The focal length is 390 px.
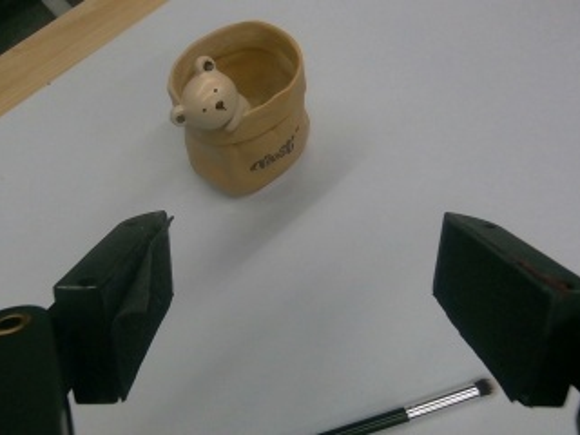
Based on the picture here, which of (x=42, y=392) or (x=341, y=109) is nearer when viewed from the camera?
(x=42, y=392)

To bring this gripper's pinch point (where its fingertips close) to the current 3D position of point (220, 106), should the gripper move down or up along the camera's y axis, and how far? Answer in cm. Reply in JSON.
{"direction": "up", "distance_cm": 6.2}

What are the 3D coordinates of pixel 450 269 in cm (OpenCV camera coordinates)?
(3.8, 1.2, 9.6)

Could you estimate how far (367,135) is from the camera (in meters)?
0.289

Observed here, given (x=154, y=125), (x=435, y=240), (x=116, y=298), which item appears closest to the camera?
(x=116, y=298)

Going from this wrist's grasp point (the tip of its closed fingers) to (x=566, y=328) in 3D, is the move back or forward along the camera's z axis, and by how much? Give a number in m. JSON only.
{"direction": "back", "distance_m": 0.044}

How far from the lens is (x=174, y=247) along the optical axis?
0.861ft

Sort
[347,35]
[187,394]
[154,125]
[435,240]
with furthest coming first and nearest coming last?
[347,35]
[154,125]
[435,240]
[187,394]

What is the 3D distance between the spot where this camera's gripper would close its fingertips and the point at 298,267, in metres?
0.141

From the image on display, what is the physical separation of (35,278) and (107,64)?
19.2 cm

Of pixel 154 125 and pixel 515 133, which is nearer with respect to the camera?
pixel 515 133

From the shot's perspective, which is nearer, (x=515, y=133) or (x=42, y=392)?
(x=42, y=392)

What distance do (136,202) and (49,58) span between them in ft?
0.695

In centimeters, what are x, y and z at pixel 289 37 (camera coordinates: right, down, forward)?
(-0.1, -10.4, 22.6)

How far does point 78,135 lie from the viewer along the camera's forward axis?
1.002 feet

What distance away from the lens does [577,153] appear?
27.4 centimetres

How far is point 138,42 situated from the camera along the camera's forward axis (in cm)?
34.1

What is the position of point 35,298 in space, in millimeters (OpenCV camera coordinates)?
(-170, 54, 251)

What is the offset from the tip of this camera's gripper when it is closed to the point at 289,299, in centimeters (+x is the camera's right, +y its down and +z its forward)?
(-0.4, 4.4, 13.1)

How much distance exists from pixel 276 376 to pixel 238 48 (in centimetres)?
20.1

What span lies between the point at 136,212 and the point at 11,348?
0.229 metres

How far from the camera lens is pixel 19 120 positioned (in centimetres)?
31.5

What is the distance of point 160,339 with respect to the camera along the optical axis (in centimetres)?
23.8

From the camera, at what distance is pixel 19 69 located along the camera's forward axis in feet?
1.205

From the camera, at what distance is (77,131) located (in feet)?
1.009

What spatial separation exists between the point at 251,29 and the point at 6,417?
0.235 metres

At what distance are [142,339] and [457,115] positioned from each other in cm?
27.9
